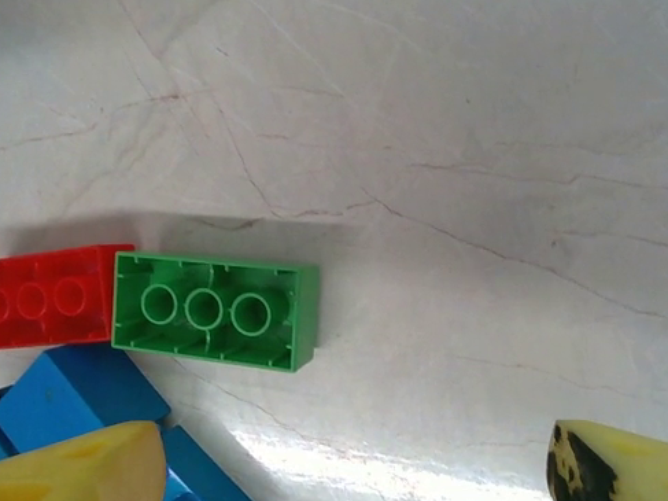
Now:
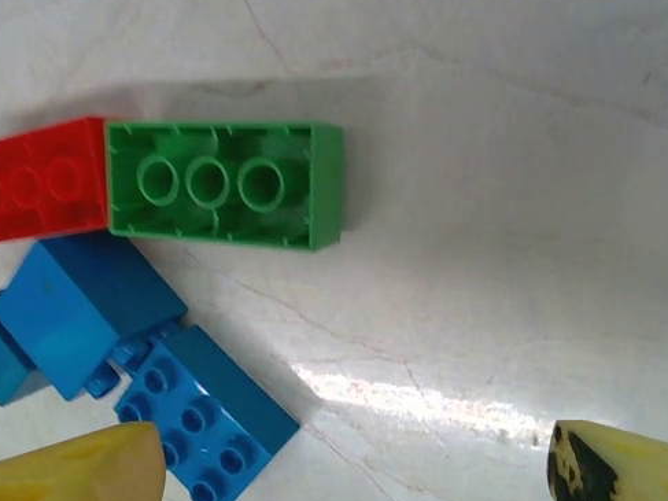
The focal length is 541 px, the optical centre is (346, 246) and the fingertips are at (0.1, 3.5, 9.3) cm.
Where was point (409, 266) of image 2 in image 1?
[370, 380]
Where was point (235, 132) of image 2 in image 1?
[230, 269]
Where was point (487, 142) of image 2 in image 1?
[435, 283]
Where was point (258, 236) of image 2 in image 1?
[247, 357]
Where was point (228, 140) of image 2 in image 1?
[222, 273]
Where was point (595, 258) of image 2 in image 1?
[519, 380]
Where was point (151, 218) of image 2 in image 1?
[145, 332]
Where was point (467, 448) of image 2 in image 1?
out of view
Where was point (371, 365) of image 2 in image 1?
[334, 464]
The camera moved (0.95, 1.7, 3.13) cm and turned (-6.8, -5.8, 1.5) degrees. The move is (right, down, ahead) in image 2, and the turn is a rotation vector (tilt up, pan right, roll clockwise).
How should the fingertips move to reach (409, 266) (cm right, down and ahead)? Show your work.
Same point in image 1: (370, 380)
Lens distortion: small
With the camera's turn undone = (370, 380) rotated by (6.8, 5.8, -1.5) degrees = (427, 313)
Shift in y = 313 - 266 = 47 px
Pixels from centre = 313 - 246 = 67 px
Depth = (focal length × move down - pixels from centre × move ahead) / shift = (541 × 1.7 - 67 × 3.13) / 47 = (919.7 - 209.71) / 47 = 709.99 / 47 = 15.1 cm
Right of the camera = (x - centre x) × depth / focal length = (409 - 346) × 15.1 / 541 = 1.8 cm
Down from the camera = (y - centre y) × depth / focal length = (266 - 246) × 15.1 / 541 = 0.6 cm
Offset = (right, down, depth) - fingertips = (1.8, 0.6, 15.1) - (0.1, 3.5, 9.3) = (1.7, -2.9, 5.8) cm
Between the fingers? no
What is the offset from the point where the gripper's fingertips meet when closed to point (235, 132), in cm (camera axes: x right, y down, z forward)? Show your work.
Same point in image 1: (230, 269)
Lens distortion: small
With the camera's turn undone = (230, 269) rotated by (6.8, 5.8, -1.5) degrees = (286, 207)
Shift in y = 207 - 132 = 75 px
Pixels from centre = 207 - 246 = -39 px
Depth = (focal length × move down - pixels from centre × move ahead) / shift = (541 × 1.7 - (-39) × 3.13) / 75 = (919.7 - (-122.07)) / 75 = 1041.77 / 75 = 13.9 cm
Right of the camera = (x - centre x) × depth / focal length = (235 - 346) × 13.9 / 541 = -2.9 cm
Down from the camera = (y - centre y) × depth / focal length = (132 - 246) × 13.9 / 541 = -2.9 cm
Offset = (right, down, depth) - fingertips = (-2.9, -2.9, 13.9) - (0.1, 3.5, 9.3) = (-3.0, -6.4, 4.6) cm
Between the fingers? no
